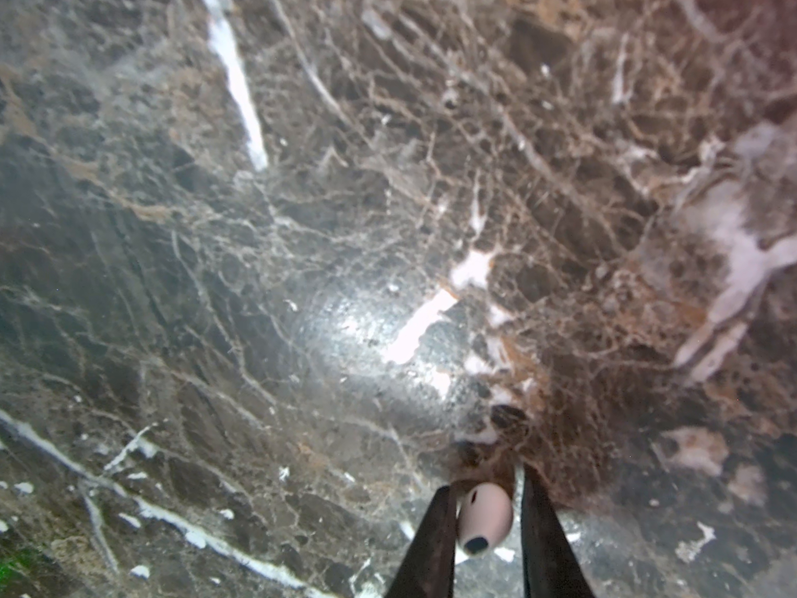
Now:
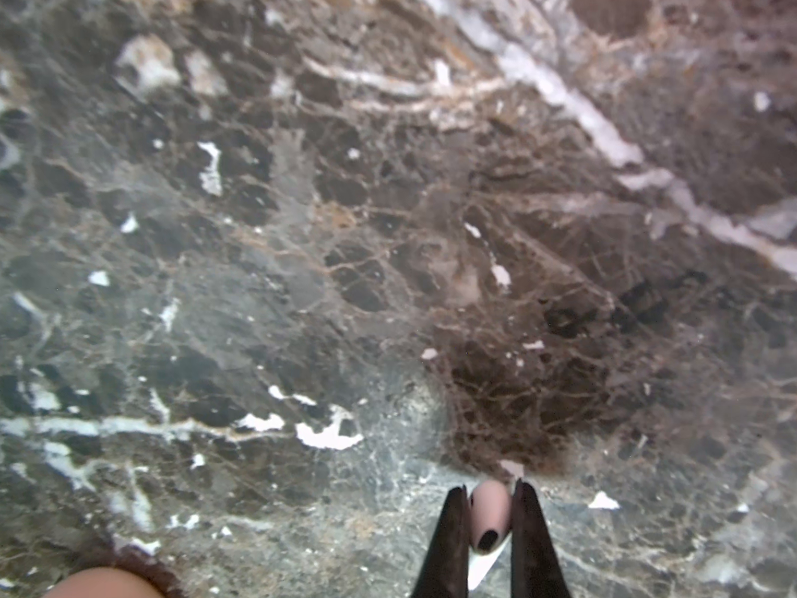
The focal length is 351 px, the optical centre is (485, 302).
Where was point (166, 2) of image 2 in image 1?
[755, 421]
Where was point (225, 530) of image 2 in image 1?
out of view
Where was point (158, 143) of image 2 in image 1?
[654, 502]
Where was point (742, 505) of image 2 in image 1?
out of view
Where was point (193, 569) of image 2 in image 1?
out of view
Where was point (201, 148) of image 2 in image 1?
[697, 526]
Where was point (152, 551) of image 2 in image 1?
out of view
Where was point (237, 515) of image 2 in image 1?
out of view
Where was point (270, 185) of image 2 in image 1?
[746, 581]
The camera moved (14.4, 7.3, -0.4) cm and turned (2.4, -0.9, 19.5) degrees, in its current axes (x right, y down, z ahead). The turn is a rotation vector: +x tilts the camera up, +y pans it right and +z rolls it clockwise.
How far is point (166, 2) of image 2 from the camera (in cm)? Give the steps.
In image 1: (755, 421)
Lens distortion: small, but non-square pixels can throw off triangulation
Depth by eye ~ 8.3 cm
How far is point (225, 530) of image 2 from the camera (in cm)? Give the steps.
In image 1: out of view, so can't triangulate
Depth by eye ~ 12.3 cm
